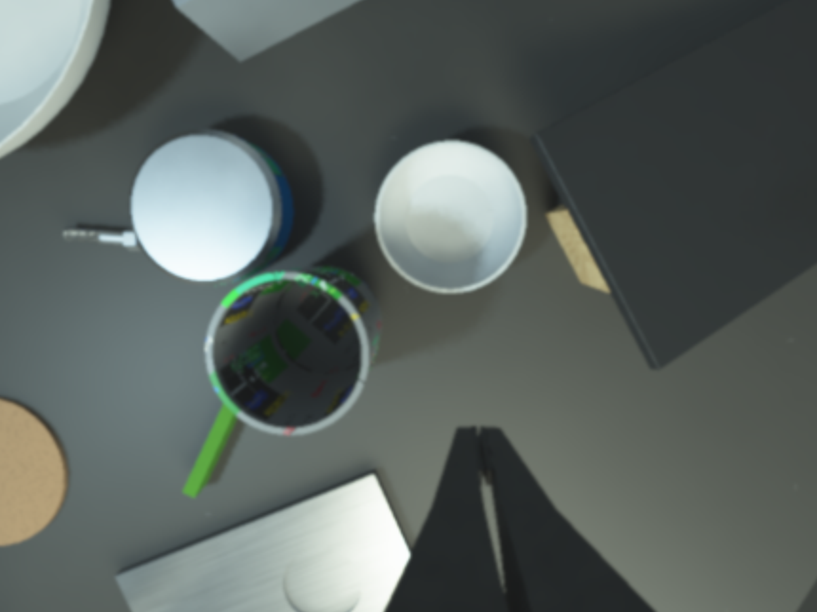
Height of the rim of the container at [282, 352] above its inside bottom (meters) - 0.091 meters
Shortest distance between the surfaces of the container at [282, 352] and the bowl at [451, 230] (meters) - 0.020 meters
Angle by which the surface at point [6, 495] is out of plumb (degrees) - 90 degrees
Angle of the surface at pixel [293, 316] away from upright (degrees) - 90 degrees
